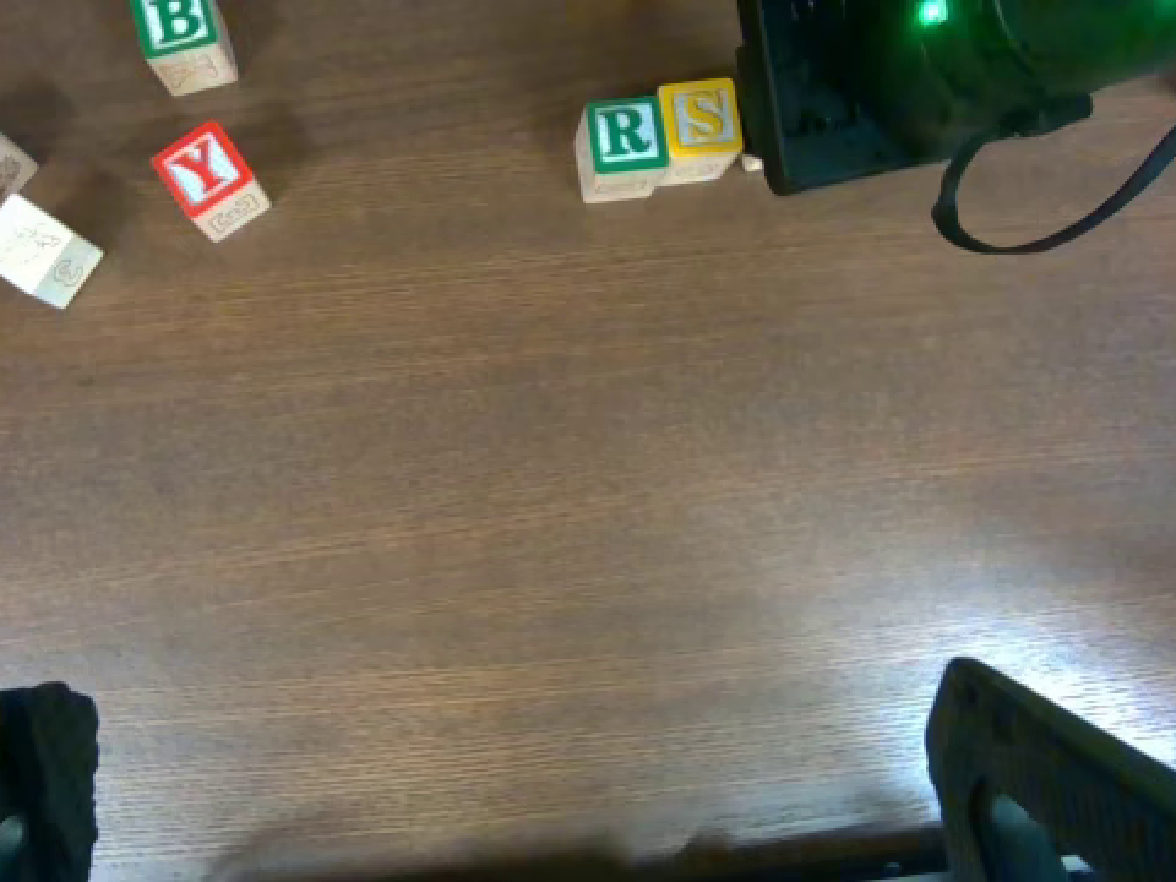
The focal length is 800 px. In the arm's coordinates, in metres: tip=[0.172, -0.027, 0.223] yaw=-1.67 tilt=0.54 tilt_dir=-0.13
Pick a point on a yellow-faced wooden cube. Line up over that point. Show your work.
Yellow-faced wooden cube: at (701, 123)
Going straight down, the gripper lands at: (477, 569)
Gap right in the image ≈ 0.088 m
Gap up in the image ≈ 0.177 m
Image right, in the arm's axes = (cos(yaw), sin(yaw)) = (cos(-1.67), sin(-1.67)) = (-0.099, -0.995)
Image up, in the arm's axes = (-sin(yaw), cos(yaw)) = (0.995, -0.099)
Move = gap right * image right + gap up * image up = 0.088 * (-0.099, -0.995) + 0.177 * (0.995, -0.099) = (0.167, -0.105) m
Target = tip + move = (0.172, -0.027) + (0.167, -0.105) = (0.339, -0.132) m
Distance to move = sqrt(0.167^2 + (-0.105)^2) = 0.197 m
Lined up already (within 0.02 m)? 0.197 >= 0.02, so no
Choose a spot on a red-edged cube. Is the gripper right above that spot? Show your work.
Red-edged cube: at (202, 167)
Going straight down, the gripper lands at: (477, 569)
Gap right in the image ≈ -0.108 m
Gap up in the image ≈ 0.156 m
Image right, in the arm's axes = (cos(yaw), sin(yaw)) = (cos(-1.67), sin(-1.67)) = (-0.099, -0.995)
Image up, in the arm's axes = (-sin(yaw), cos(yaw)) = (0.995, -0.099)
Move = gap right * image right + gap up * image up = -0.108 * (-0.099, -0.995) + 0.156 * (0.995, -0.099) = (0.166, 0.092) m
Target = tip + move = (0.172, -0.027) + (0.166, 0.092) = (0.338, 0.065) m
Distance to move = sqrt(0.166^2 + 0.092^2) = 0.190 m
Lined up (within 0.02 m)? 0.190 >= 0.02, so no
